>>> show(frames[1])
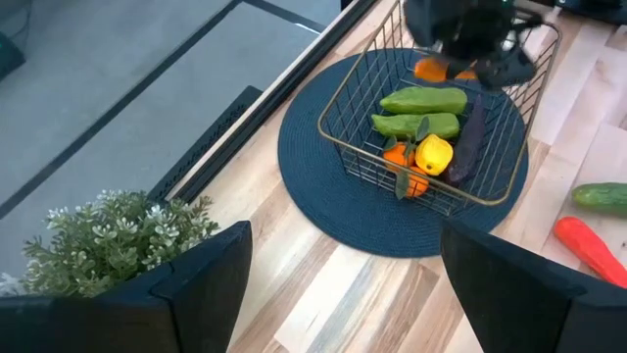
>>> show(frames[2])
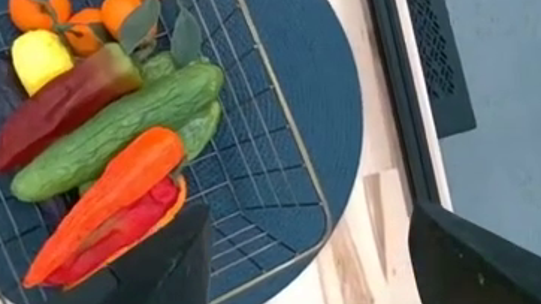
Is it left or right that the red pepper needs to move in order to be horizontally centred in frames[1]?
Left
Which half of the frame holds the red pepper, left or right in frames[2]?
Left
